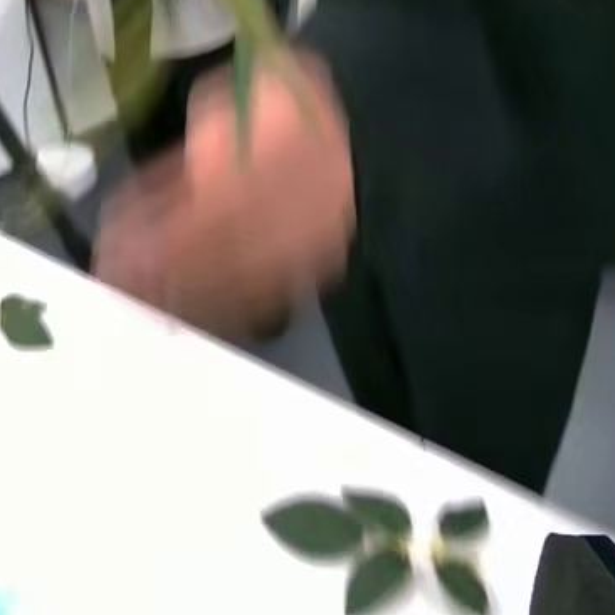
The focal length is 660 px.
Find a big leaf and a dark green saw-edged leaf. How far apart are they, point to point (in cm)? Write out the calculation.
Big leaf: pixel (382, 515), depth ≈ 46.4 cm
Dark green saw-edged leaf: pixel (320, 528), depth ≈ 46.3 cm
Difference across the image ≈ 4.5 cm
Depth difference = 46.4 − 46.3 = 0.1 cm
Distance = √(difference across the image² + depth difference²) = √(4.5² + 0.1²) = 4.5 cm
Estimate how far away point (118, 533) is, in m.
0.481
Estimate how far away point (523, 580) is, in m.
0.418
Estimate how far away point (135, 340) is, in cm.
65.5
